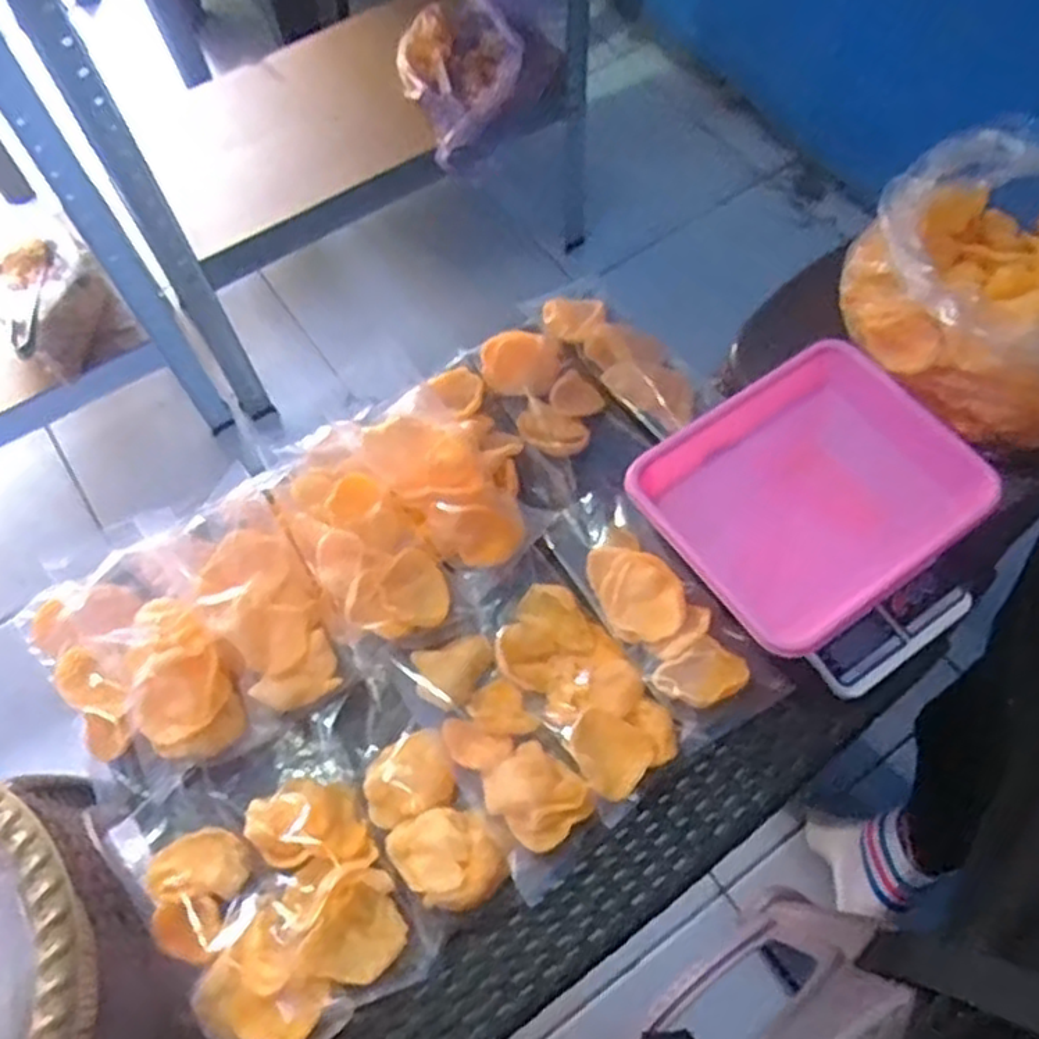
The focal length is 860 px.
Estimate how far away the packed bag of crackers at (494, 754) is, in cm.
59.1
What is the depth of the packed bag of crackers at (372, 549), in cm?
64.6
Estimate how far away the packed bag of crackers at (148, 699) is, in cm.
62.2
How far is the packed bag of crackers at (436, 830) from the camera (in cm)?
57.8
